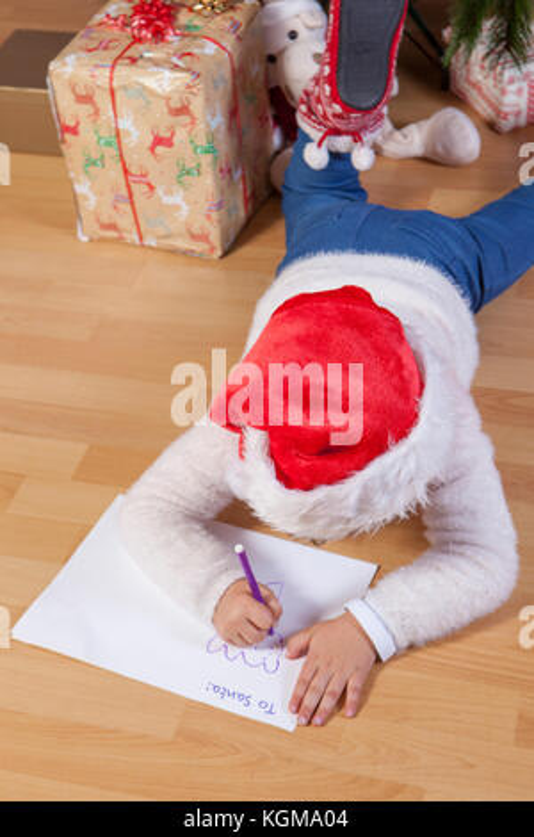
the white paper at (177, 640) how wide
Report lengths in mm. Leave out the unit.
175
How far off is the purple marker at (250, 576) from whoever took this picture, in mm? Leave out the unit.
1321
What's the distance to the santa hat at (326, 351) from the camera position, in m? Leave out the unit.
1.198
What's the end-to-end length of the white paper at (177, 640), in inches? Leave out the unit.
13.4
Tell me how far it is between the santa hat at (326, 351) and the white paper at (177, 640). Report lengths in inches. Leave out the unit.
13.7
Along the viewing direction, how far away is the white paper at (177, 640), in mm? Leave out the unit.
1358
